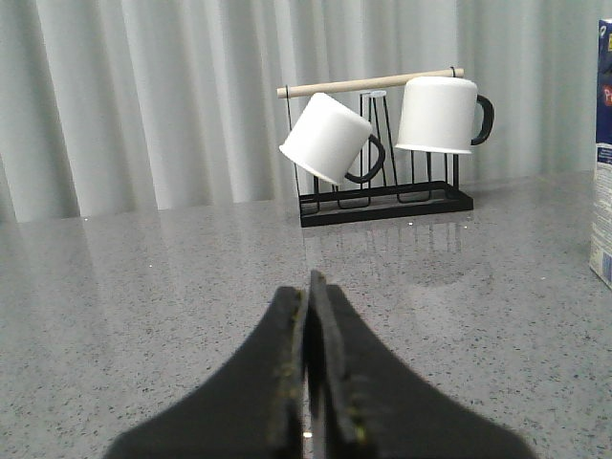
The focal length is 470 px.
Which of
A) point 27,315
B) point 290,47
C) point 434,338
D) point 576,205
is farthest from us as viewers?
point 290,47

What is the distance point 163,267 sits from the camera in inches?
20.59

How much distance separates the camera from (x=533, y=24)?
71.2 cm

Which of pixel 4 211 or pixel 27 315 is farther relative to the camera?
pixel 4 211

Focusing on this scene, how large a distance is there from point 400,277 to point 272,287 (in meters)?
0.12

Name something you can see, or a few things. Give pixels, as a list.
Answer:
- milk [602,153]

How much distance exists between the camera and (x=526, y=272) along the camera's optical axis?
0.42m

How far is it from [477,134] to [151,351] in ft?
1.75

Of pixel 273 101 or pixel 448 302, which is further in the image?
pixel 273 101

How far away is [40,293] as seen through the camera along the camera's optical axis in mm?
486

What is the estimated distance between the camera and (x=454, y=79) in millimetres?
551

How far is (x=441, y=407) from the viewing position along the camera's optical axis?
61 millimetres

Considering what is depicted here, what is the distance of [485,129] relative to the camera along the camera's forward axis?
62.5 centimetres

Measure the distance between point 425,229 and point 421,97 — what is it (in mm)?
156

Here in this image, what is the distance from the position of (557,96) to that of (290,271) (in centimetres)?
55.9

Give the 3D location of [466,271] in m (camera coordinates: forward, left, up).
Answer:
(0.435, -0.146, -0.056)

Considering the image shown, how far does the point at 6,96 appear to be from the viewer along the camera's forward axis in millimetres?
747

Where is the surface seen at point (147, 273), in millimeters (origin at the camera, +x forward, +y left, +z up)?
(511, 172, -68)
